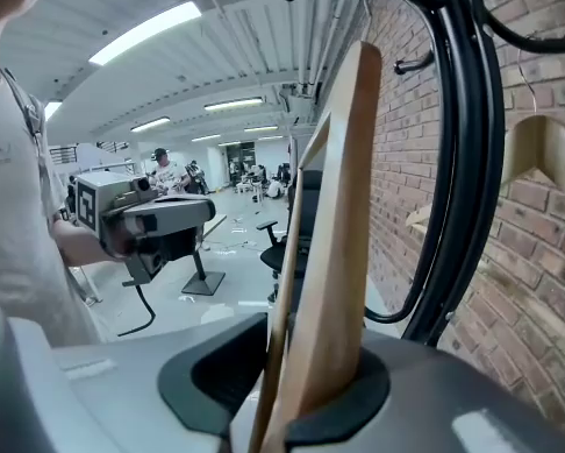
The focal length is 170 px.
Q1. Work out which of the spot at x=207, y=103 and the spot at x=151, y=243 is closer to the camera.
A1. spot at x=151, y=243

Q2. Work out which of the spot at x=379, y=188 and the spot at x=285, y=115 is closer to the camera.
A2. spot at x=379, y=188

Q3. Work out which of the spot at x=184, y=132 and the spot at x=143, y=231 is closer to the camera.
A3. spot at x=143, y=231

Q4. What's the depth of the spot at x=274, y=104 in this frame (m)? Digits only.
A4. 3.62

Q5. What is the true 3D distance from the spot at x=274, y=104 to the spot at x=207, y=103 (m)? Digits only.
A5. 1.51

